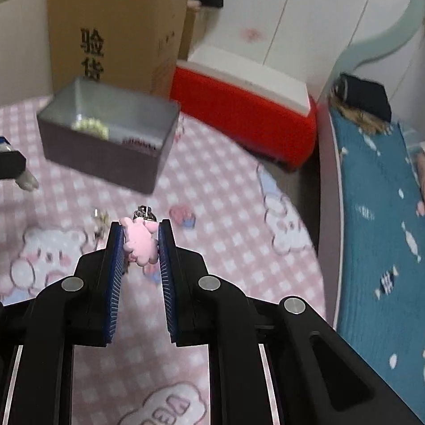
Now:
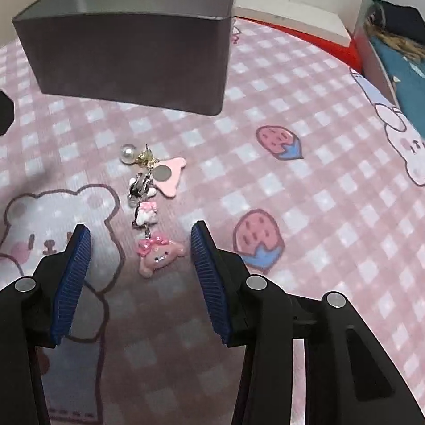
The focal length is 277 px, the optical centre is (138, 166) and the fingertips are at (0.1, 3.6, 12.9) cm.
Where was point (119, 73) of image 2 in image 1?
[97, 157]
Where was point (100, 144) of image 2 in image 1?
[80, 204]
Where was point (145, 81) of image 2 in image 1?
[112, 164]
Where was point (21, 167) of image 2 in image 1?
[33, 209]
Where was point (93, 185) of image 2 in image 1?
[75, 227]
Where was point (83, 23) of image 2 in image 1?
[80, 135]
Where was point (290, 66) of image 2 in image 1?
[209, 164]
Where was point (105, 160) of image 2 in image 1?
[82, 215]
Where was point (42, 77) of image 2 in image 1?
[47, 147]
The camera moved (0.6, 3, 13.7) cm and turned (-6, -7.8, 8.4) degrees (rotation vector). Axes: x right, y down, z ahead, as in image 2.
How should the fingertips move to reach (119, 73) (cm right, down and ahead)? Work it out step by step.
In image 1: (97, 157)
Lens distortion: too large to triangulate
Depth by eye ≈ 17.1 cm
Right of the camera ≈ -1.2 cm
Down from the camera ≈ -6.0 cm
Offset = (right, down, depth) - fingertips = (-1.2, -6.0, 17.1) - (0.1, 3.6, 12.9) = (-1.3, -9.6, 4.2) cm
If I closed now, would that point be between the fingertips? no
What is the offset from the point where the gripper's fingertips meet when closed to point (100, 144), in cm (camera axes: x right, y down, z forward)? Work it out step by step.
In image 1: (80, 204)
Lens distortion: small
Corrected for the turn = (80, 204) rotated by (6, 7.8, -8.4) degrees = (123, 180)
Parallax in y = 180 - 144 = 36 px
Pixels from centre = 180 - 166 = 14 px
Depth = (focal length * move down - pixels from centre * move ahead) / parallax = (277 * 3 - 14 * 13.7) / 36 = (831 - 191.8) / 36 = 639.2 / 36 = 17.8 cm
Right of the camera = (x - centre x) * depth / focal length = (100 - 138) * 17.8 / 277 = -2.4 cm
Down from the camera = (y - centre y) * depth / focal length = (144 - 166) * 17.8 / 277 = -1.4 cm
Offset = (right, down, depth) - fingertips = (-2.4, -1.4, 17.8) - (0.1, 3.6, 12.9) = (-2.5, -5.0, 4.9) cm
If I closed now, would that point be between the fingertips? no
